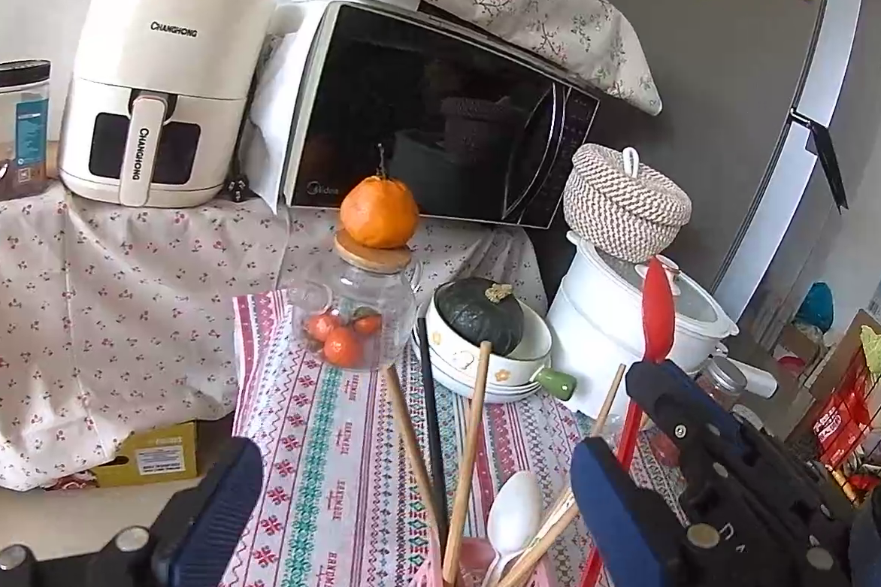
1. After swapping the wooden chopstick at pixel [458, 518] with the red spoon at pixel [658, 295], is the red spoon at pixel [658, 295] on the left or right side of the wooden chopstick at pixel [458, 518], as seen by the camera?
left
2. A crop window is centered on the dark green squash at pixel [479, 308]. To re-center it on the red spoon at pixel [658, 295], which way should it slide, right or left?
right
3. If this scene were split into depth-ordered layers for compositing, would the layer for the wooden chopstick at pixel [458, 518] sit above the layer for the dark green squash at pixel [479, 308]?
yes
